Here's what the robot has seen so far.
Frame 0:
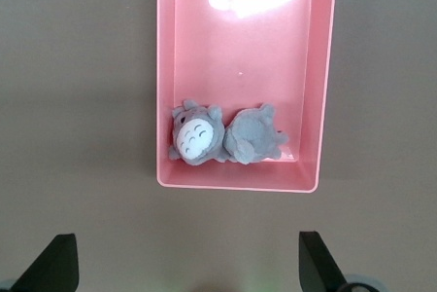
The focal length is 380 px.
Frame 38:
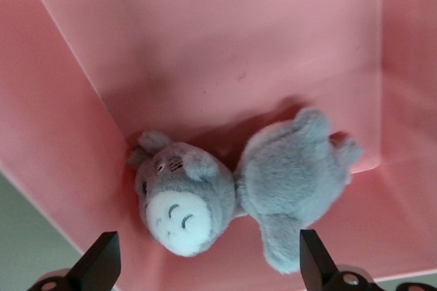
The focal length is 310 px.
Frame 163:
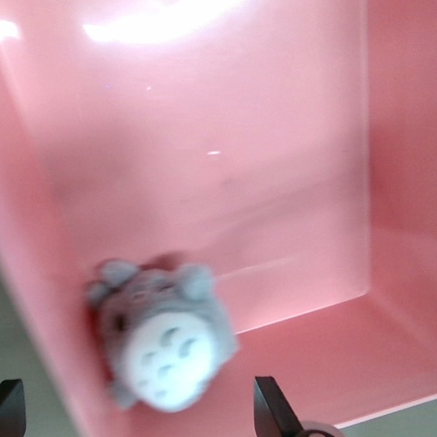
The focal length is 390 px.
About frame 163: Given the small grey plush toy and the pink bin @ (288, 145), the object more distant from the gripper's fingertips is the pink bin.
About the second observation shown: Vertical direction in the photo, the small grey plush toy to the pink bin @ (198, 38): up.
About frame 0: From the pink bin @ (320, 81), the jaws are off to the left as seen in the photo.
